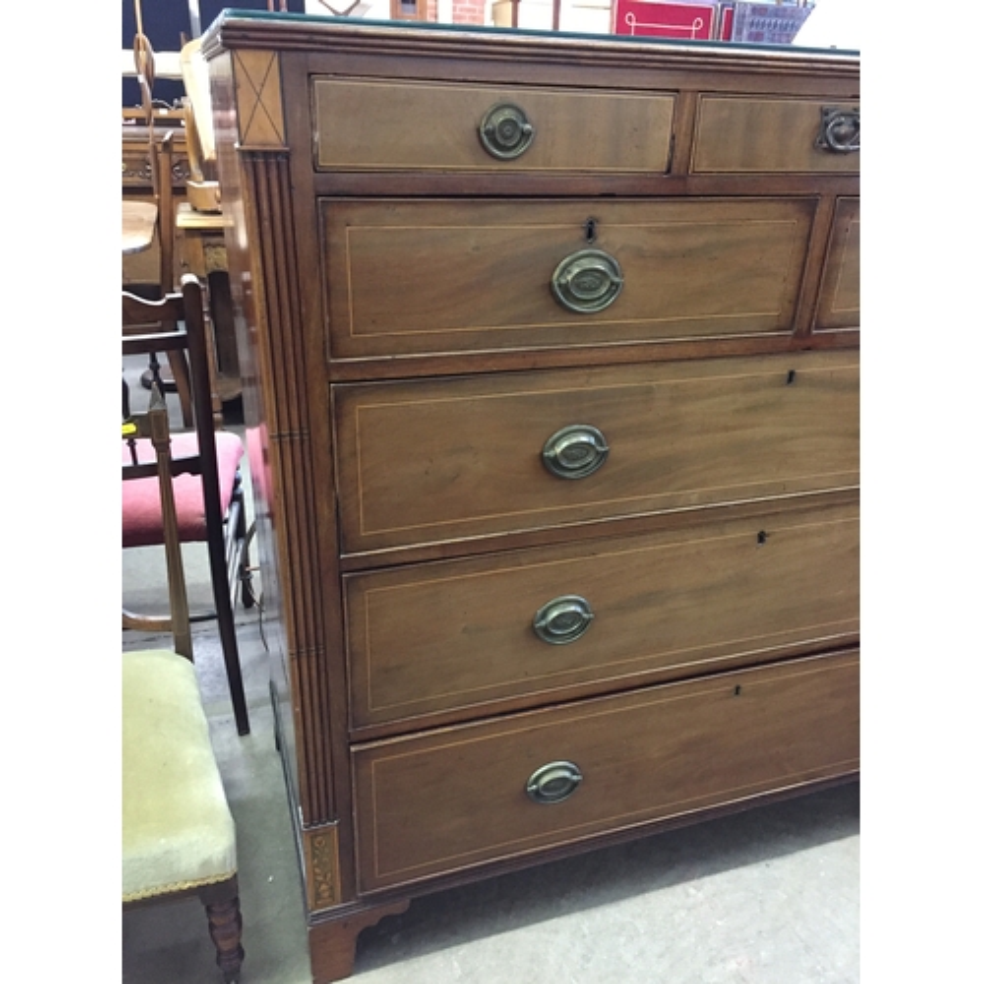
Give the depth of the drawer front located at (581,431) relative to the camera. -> 1.77 m
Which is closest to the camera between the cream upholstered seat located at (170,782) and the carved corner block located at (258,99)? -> the carved corner block
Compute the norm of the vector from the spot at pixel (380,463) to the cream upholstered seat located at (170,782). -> 0.55 m
